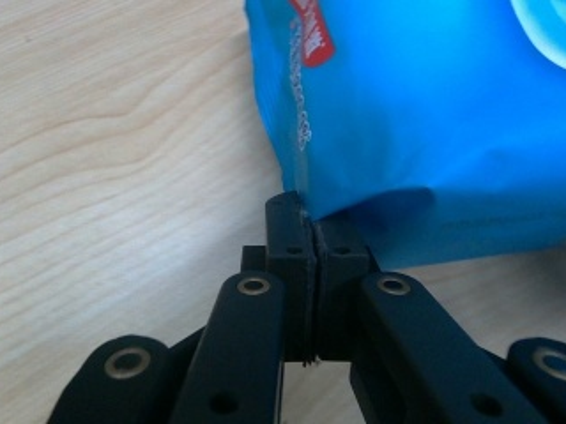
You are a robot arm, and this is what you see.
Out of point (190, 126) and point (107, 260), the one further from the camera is point (190, 126).
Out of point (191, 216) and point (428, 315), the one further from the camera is point (191, 216).
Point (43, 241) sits 13.8 centimetres from the camera.
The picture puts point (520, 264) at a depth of 12.7 centimetres.
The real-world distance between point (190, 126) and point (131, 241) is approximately 5.3 centimetres.
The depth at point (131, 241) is 13.7 centimetres.
